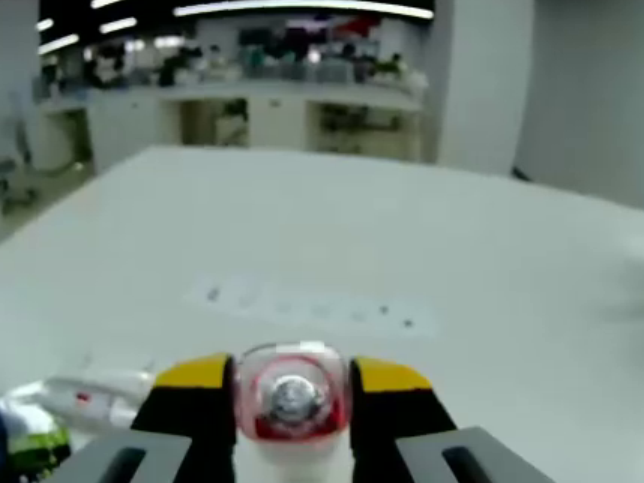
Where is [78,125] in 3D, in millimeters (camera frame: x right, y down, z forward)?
(-2677, -1258, 2599)

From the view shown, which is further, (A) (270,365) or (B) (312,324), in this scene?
(B) (312,324)

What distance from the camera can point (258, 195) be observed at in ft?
1.986

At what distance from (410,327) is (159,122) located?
2536 mm

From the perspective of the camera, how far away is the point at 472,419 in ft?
0.788

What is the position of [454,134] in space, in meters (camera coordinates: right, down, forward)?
(1.036, -0.808, 2.220)

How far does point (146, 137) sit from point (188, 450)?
2705 millimetres

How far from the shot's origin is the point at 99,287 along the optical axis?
344mm

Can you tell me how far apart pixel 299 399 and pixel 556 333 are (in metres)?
0.398

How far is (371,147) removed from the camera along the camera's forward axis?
11.625ft

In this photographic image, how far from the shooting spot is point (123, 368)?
0.244 meters

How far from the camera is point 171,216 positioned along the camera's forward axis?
51.3 centimetres

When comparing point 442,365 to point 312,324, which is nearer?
point 442,365

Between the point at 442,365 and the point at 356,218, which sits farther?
the point at 356,218

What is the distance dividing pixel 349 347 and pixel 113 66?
4844 millimetres

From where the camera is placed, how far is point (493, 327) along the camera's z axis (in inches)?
13.40

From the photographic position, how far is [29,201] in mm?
2060

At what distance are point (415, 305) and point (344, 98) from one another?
6.467 ft

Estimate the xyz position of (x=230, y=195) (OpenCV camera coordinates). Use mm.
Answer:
(-178, -88, 598)

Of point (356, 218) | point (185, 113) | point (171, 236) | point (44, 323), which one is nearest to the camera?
point (44, 323)

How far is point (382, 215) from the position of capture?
1.855 ft

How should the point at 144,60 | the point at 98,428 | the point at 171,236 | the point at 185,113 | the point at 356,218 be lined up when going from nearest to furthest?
the point at 98,428
the point at 171,236
the point at 356,218
the point at 185,113
the point at 144,60

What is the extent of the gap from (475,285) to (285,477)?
13.39 inches
